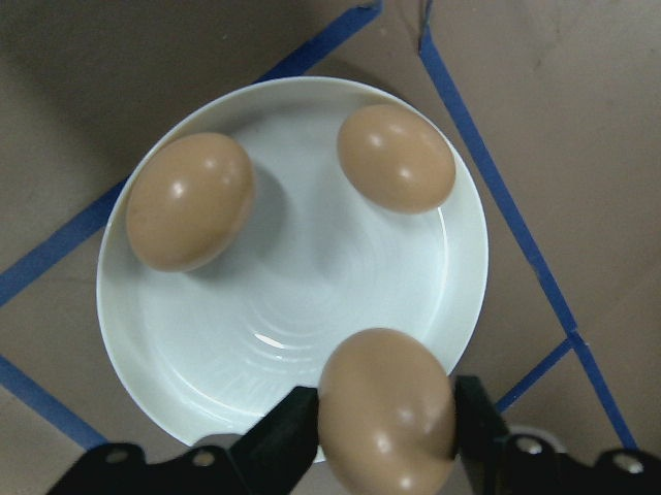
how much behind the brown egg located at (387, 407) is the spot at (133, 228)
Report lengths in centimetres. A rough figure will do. 5cm
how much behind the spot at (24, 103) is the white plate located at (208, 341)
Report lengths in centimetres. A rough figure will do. 4cm
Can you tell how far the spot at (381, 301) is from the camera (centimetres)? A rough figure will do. 25cm
